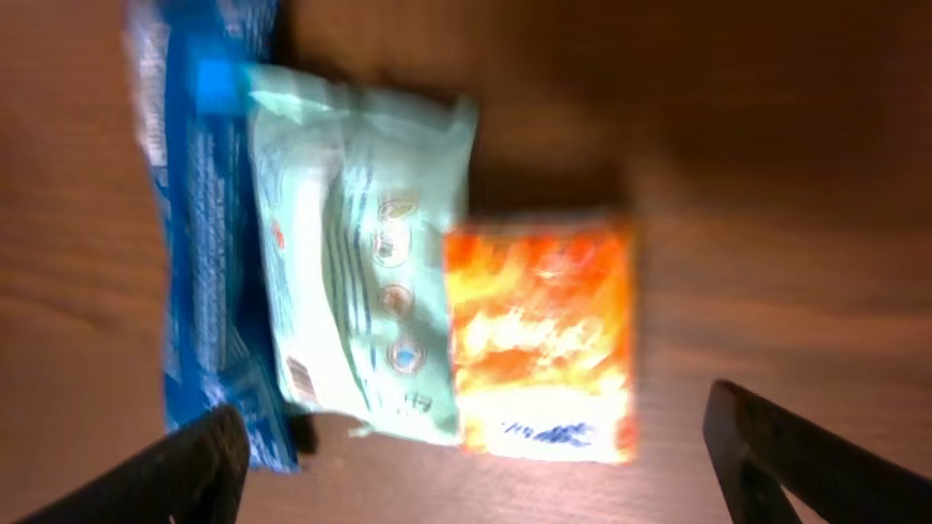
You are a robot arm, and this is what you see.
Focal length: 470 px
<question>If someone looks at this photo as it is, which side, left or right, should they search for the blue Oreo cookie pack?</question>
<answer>Left</answer>
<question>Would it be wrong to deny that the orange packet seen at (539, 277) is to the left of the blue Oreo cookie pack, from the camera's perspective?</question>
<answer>No</answer>
